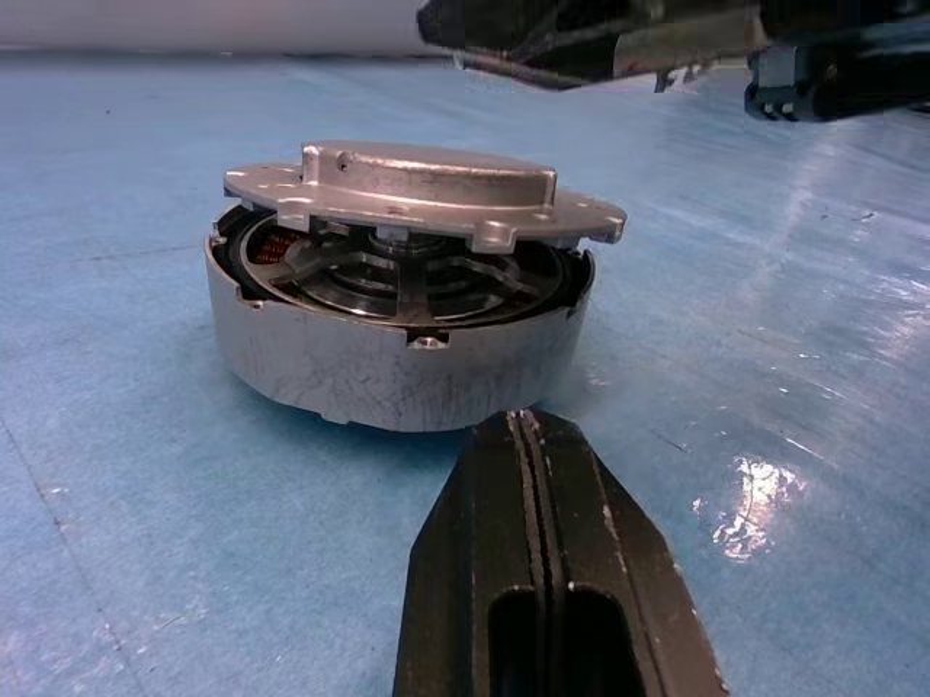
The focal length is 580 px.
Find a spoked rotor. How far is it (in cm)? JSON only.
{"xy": [393, 279], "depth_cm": 12.6}
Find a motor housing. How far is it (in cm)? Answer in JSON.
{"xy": [387, 357], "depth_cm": 10.8}
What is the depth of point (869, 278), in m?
0.260
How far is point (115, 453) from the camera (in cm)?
11.8
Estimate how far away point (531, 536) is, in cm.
6.6
